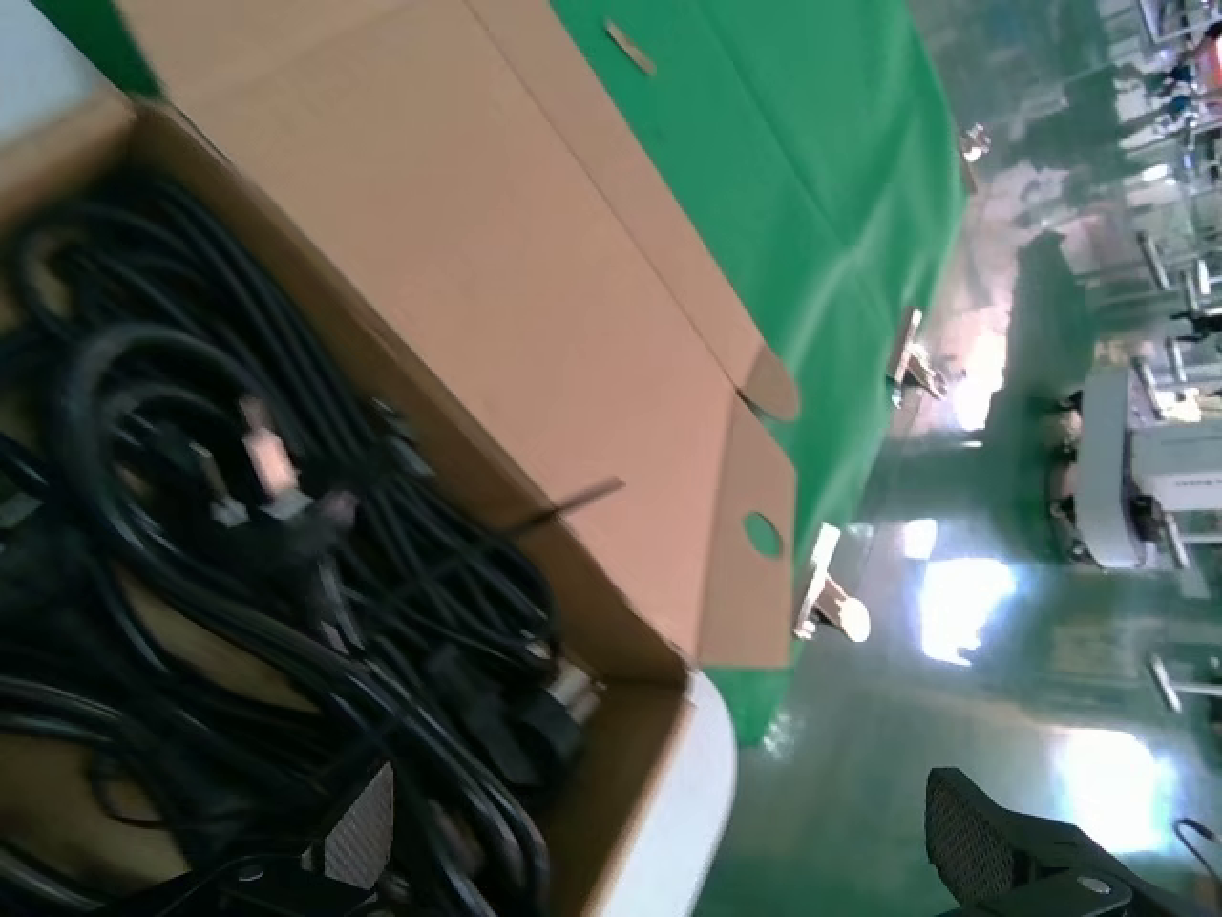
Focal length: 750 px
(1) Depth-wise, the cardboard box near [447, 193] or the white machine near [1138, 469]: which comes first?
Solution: The cardboard box, I think.
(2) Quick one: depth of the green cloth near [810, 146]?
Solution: It's roughly 0.493 meters from the lens.
